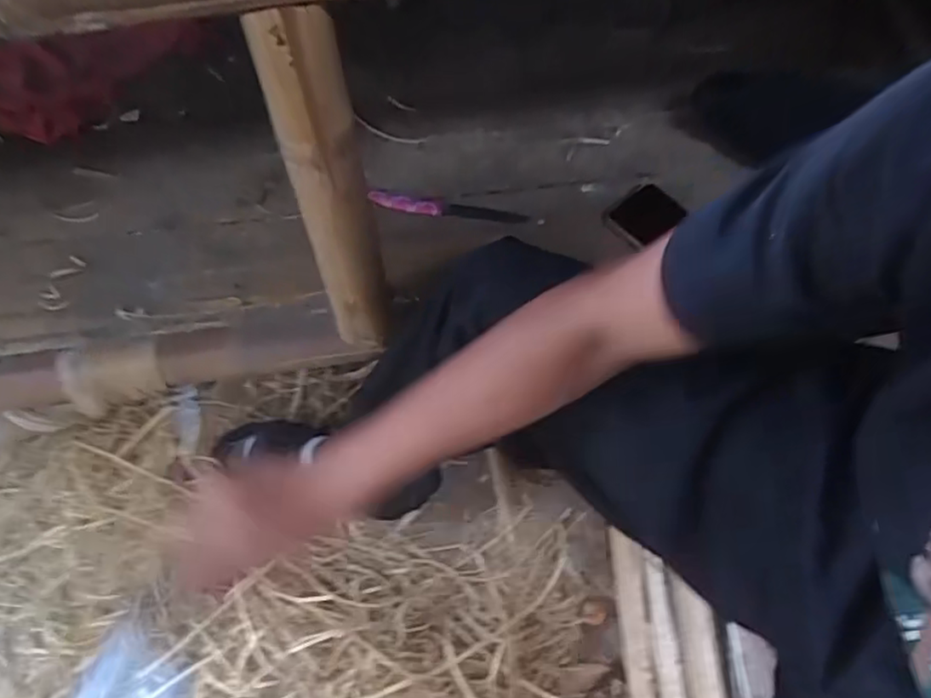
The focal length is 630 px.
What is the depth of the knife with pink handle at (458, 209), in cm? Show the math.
Opposite edges: (368, 197), (527, 222)
Real size ≈ 19.2 cm
Apparent size = √((527 - 368)² + (222 - 197)²) = 161 px
Depth = focal length · real size / apparent size = 630 · 19.2 / 161 = 75.1 cm
